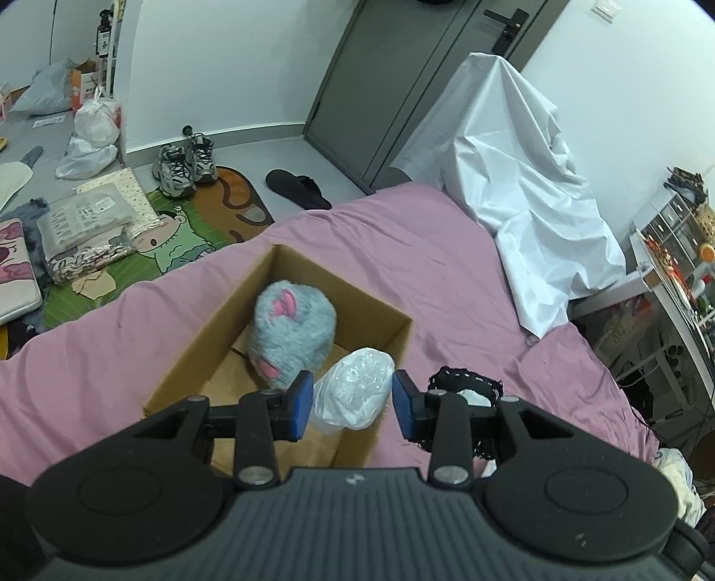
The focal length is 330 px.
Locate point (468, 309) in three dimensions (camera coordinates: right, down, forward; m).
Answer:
(0.170, 0.016, 0.475)

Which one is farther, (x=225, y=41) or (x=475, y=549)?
(x=225, y=41)

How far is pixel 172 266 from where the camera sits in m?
0.80

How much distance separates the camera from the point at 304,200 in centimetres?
113.5

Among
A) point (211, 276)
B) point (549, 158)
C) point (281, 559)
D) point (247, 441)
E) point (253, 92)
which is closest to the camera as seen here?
point (281, 559)

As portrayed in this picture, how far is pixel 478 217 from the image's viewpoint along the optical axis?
24.83 inches

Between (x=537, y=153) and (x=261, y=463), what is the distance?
2.890 feet

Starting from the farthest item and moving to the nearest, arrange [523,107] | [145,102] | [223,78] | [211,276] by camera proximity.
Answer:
[223,78] > [145,102] > [523,107] > [211,276]

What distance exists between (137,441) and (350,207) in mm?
481

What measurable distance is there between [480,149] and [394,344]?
52.7 centimetres

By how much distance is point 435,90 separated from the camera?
100.0 cm

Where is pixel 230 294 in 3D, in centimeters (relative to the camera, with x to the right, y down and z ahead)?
(-9.5, -0.3, 24.3)

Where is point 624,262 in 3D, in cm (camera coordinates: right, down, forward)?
(63.0, -8.4, 58.7)

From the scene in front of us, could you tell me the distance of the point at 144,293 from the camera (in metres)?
0.29

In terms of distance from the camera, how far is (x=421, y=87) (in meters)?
1.03

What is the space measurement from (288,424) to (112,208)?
99.1 cm

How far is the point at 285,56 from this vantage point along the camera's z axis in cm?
104.4

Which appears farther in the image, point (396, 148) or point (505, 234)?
point (396, 148)

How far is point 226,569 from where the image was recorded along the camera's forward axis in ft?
0.11

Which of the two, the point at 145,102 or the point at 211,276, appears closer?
the point at 211,276

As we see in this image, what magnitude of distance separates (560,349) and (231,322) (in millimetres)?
531

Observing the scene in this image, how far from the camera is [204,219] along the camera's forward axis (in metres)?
0.94

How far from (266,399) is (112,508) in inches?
2.40
